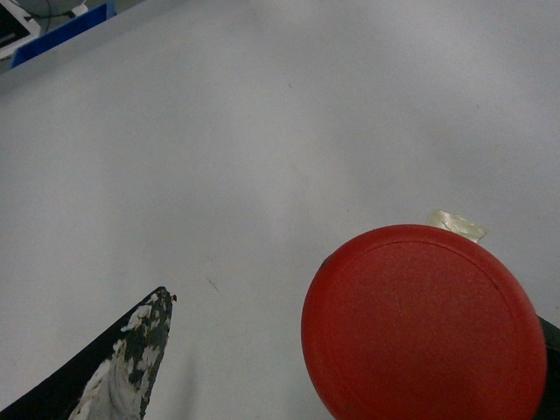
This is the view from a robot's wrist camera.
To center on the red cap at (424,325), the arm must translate right.
